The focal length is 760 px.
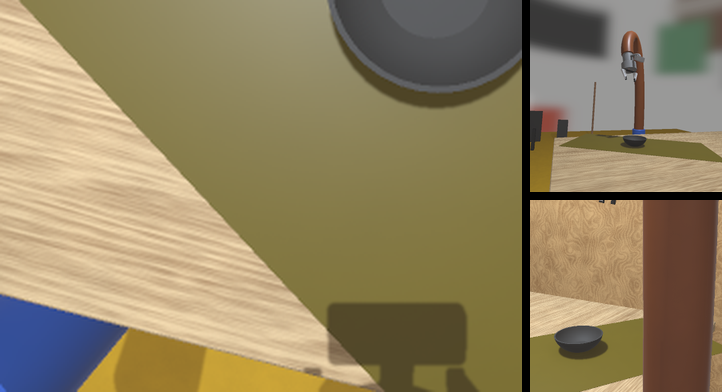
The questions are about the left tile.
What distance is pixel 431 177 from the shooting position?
402mm

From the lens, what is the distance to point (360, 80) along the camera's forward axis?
0.397 m

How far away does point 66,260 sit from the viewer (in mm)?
438

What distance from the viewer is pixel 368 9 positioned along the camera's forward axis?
38.1 cm

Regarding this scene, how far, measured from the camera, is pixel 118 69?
0.413m

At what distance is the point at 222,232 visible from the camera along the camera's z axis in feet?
1.390
